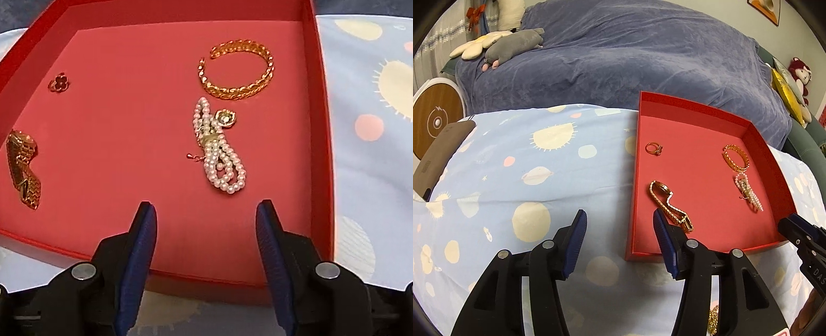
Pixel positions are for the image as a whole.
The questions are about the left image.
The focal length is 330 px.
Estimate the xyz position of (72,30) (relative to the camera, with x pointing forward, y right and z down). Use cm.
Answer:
(30.3, -14.2, -14.1)

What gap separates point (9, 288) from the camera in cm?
16.4

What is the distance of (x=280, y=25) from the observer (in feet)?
0.863

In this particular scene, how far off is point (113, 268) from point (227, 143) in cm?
12.3

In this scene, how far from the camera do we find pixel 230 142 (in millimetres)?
204

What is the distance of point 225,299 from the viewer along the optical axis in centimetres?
14.4

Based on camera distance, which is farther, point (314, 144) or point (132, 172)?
point (132, 172)

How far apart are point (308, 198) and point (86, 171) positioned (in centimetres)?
14.0

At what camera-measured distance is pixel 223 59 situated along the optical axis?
0.248m

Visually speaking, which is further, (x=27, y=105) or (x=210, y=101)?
(x=27, y=105)

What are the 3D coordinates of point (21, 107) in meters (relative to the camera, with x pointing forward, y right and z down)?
(0.248, -0.161, -0.048)

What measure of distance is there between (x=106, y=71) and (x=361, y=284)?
0.827ft

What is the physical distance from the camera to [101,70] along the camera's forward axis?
264 millimetres

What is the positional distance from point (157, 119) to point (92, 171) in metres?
0.057

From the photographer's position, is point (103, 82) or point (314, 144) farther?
point (103, 82)

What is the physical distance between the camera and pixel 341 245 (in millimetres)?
161

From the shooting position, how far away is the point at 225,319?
149 millimetres
